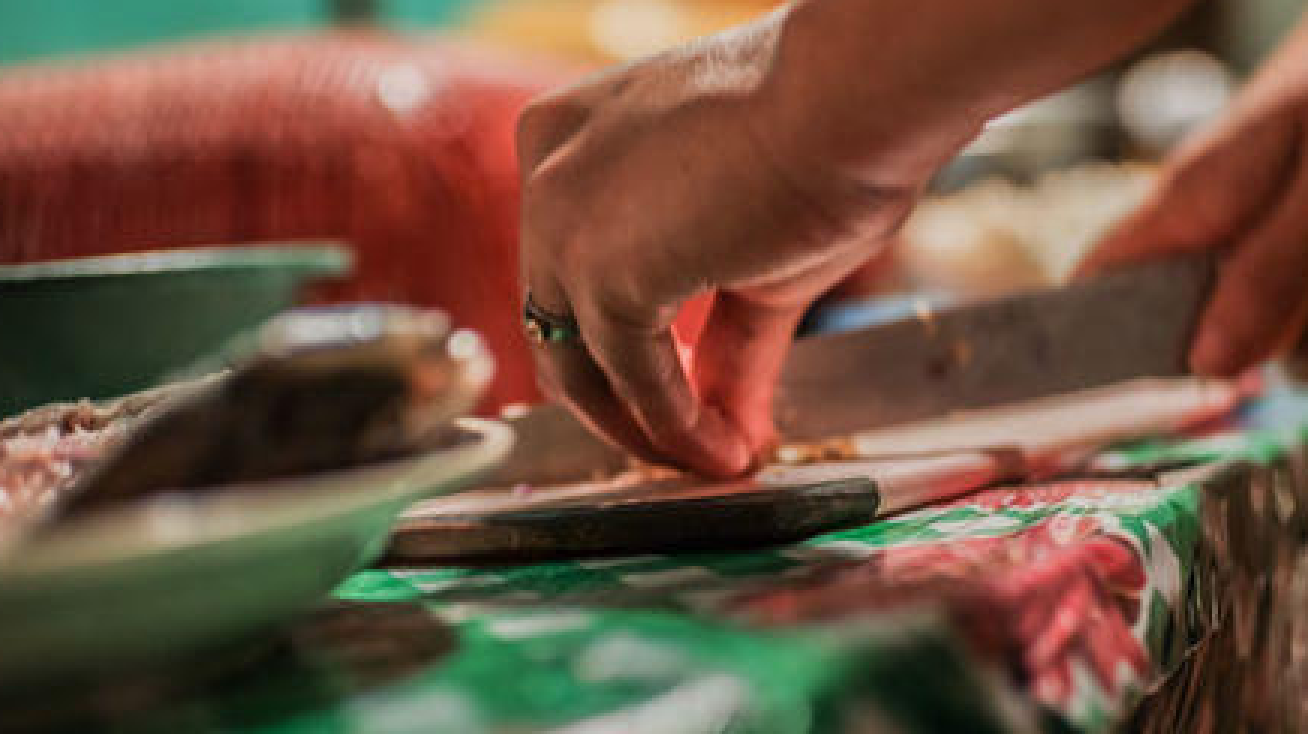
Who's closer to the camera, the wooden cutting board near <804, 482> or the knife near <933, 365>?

The wooden cutting board.

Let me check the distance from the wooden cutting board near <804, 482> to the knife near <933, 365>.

11.5 centimetres.

